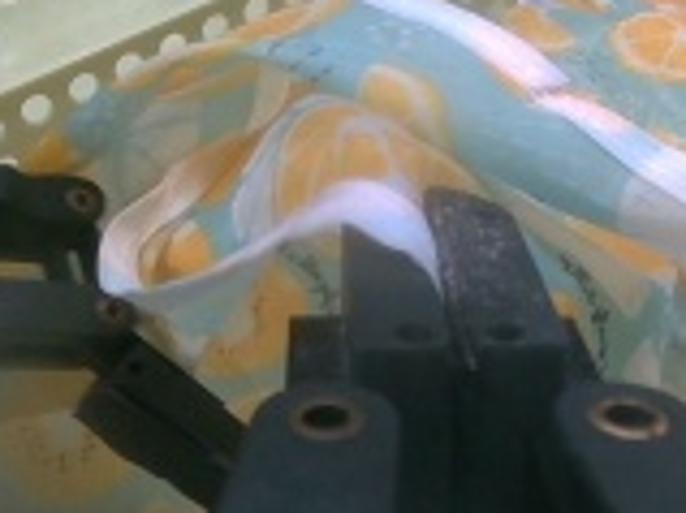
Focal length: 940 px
**Question:** What distance is the spot at pixel (675,506) from the camera at?
A. 0.06 m
B. 0.12 m
C. 0.02 m
D. 0.03 m
**Answer:** A. 0.06 m

**Question:** So how far away from us is the spot at pixel (373,502) in this picture?
A. 0.06 m
B. 0.03 m
C. 0.02 m
**Answer:** A. 0.06 m

**Question:** Determine the distance from the spot at pixel (606,101) to the spot at pixel (675,506).
A. 0.54 m
B. 1.09 m
C. 0.27 m
D. 2.17 m
**Answer:** C. 0.27 m

**Question:** how far away is the spot at pixel (563,10) from the camera in this shot
A. 0.69 m
B. 0.35 m
**Answer:** B. 0.35 m

**Question:** Compute the depth of the spot at pixel (606,101) in camera coordinates.
A. 1.06 m
B. 0.32 m
C. 0.71 m
D. 0.47 m
**Answer:** B. 0.32 m

**Question:** in the picture how much farther away the spot at pixel (105,338) is than the spot at pixel (424,424)
A. 0.09 m
B. 0.29 m
C. 0.16 m
D. 0.05 m
**Answer:** A. 0.09 m

